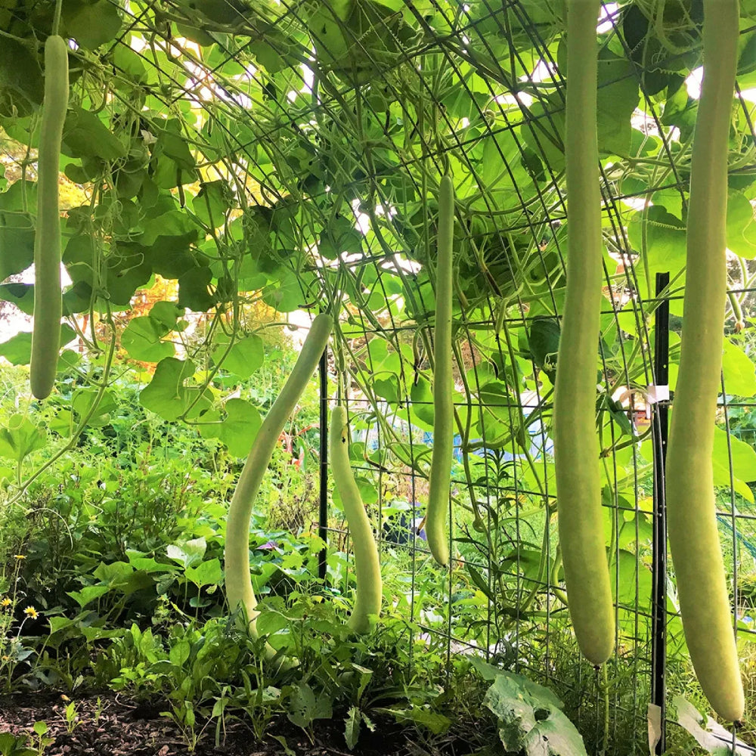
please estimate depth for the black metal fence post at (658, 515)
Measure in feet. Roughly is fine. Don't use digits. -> eight feet
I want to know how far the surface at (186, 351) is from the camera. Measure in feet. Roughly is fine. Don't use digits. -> ten feet
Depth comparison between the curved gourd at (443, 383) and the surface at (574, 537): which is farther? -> the curved gourd at (443, 383)
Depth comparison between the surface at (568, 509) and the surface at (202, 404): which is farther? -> the surface at (202, 404)
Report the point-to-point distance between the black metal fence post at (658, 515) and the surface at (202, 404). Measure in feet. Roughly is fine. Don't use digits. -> five feet
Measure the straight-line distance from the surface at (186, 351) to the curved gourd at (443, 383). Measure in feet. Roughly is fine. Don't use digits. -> six feet
